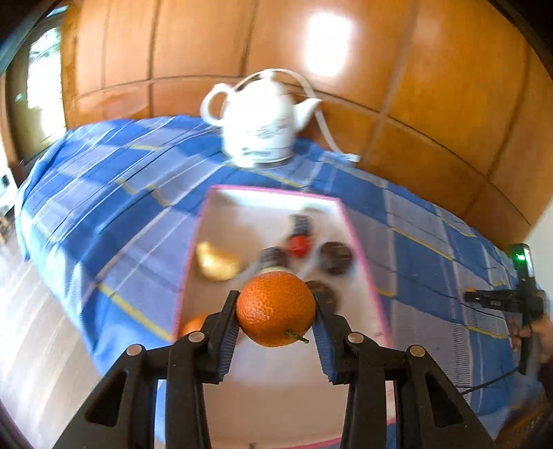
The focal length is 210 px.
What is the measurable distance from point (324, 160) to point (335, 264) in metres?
0.344

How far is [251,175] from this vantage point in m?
0.377

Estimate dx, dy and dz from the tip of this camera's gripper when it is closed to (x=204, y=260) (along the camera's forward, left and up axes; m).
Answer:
(0.072, 0.070, 0.016)

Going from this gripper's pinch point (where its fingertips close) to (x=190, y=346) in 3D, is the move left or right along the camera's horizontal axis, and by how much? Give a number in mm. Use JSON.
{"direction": "left", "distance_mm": 31}

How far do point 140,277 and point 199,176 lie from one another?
0.726ft

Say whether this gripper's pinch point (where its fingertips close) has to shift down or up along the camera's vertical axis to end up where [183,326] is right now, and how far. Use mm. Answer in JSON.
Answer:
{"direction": "down", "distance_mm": 37}

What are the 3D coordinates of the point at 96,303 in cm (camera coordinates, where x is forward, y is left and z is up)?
(16.7, 19.9, -6.9)

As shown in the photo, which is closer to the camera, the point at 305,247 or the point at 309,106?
the point at 305,247

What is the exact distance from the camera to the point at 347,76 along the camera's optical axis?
381 mm

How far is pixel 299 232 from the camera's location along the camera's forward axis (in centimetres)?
25.4

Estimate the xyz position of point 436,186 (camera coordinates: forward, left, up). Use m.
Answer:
(0.470, -0.466, 0.157)

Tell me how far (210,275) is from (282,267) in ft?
0.241

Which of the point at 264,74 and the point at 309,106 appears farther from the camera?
the point at 309,106

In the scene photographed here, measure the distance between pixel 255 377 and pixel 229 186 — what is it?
245 mm

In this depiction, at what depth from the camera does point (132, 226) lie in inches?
9.42

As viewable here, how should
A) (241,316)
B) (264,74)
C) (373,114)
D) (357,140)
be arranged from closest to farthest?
(241,316)
(264,74)
(373,114)
(357,140)

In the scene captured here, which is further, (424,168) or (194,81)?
(194,81)

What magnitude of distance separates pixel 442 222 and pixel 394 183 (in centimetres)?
17.8

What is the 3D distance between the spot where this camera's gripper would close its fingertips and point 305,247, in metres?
0.125

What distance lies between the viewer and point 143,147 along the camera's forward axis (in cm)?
42.4

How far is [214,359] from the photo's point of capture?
6.6 centimetres

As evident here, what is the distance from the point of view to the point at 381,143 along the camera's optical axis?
1.530 ft

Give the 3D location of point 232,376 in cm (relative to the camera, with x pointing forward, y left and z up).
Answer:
(15.2, 3.6, -11.5)

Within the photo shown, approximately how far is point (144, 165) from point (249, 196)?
0.763 feet

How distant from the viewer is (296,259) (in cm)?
25.3

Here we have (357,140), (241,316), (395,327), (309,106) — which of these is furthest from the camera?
(357,140)

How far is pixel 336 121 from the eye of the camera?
18.56 inches
